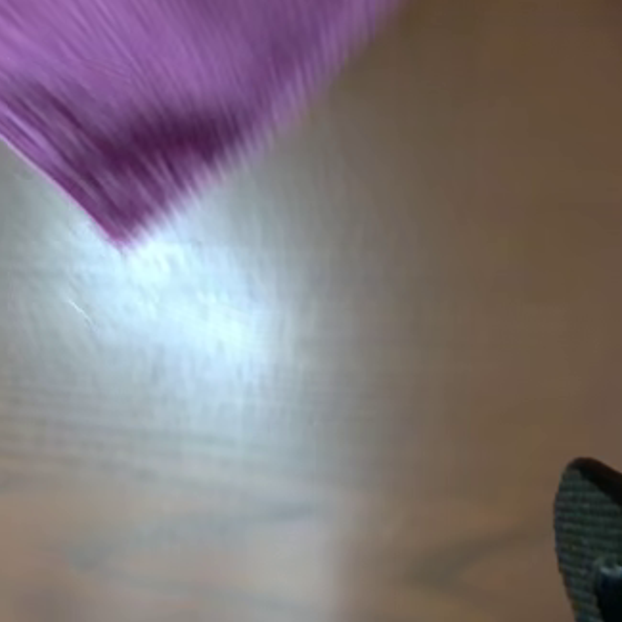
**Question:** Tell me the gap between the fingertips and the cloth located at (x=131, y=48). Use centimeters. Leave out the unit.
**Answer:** 10.5

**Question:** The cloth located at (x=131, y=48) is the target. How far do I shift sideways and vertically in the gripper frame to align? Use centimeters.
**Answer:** 2.8 to the left / 5.9 up

